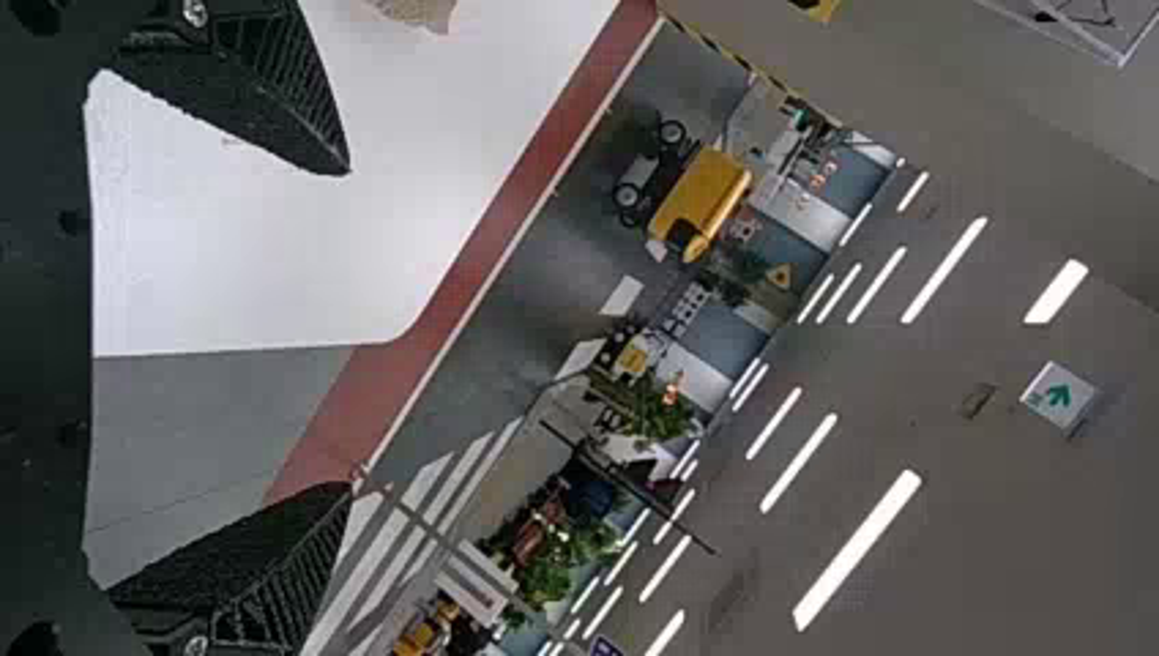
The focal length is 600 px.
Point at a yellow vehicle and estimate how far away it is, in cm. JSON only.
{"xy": [709, 192], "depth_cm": 404.5}
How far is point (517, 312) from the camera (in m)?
4.065
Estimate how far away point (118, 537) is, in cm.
190.5
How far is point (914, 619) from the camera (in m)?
2.895
